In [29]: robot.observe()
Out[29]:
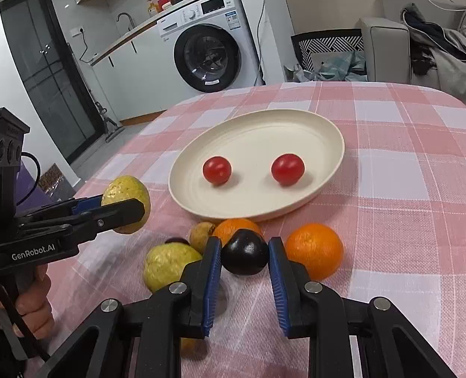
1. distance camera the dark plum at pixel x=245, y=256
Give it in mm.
Around 113 mm.
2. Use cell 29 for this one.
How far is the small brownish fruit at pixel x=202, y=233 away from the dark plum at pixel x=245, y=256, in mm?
Around 75 mm.
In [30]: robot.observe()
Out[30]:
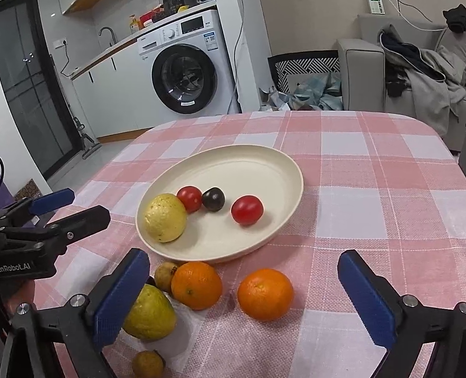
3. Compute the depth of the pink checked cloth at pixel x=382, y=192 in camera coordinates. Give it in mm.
Around 223 mm.
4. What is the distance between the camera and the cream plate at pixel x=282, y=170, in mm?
Around 278 mm.
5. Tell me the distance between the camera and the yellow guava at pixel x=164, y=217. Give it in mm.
Around 216 mm.
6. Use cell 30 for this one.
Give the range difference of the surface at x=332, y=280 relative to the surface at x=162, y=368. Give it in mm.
Around 40 mm.
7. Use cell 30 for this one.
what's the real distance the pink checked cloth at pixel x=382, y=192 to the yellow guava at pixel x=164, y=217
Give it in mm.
Around 239 mm.
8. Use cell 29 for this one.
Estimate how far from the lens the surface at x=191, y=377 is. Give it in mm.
Around 115 mm.
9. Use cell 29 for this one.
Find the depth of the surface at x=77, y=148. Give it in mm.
Around 1993 mm.
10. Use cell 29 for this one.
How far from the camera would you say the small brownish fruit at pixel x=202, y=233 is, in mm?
Around 181 mm.
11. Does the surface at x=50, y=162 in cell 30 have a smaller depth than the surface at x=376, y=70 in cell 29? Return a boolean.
False
